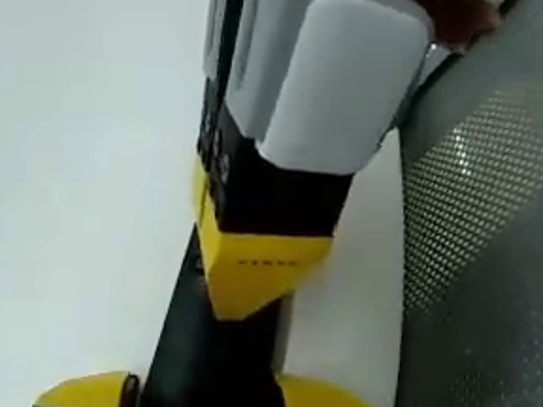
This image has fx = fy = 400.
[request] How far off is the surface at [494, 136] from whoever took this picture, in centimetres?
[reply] approx. 15.9 cm
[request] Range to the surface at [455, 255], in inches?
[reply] approx. 6.1 in
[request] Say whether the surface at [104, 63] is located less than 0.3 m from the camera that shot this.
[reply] yes
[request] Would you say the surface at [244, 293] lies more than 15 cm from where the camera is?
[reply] no
